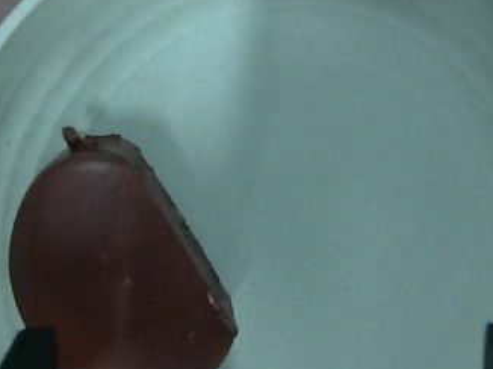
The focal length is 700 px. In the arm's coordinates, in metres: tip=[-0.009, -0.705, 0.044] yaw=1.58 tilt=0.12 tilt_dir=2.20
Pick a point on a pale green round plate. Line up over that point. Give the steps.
Pale green round plate: at (404, 135)
Going straight down, the gripper lands at: (242, 290)
Error right in the image: about 0.047 m
Error up in the image: about 0.043 m
Image right, in the arm's axes = (cos(yaw), sin(yaw)) = (cos(1.58), sin(1.58)) = (-0.009, 1.000)
Image up, in the arm's axes = (-sin(yaw), cos(yaw)) = (-1.000, -0.009)
Move = error right * image right + error up * image up = 0.047 * (-0.009, 1.000) + 0.043 * (-1.000, -0.009) = (-0.043, 0.047) m
Target = tip + move = (-0.009, -0.705) + (-0.043, 0.047) = (-0.052, -0.658) m
Distance to move = sqrt((-0.043)^2 + 0.047^2) = 0.064 m
Lined up before the move (within 0.02 m)? 0.064 >= 0.02, so no
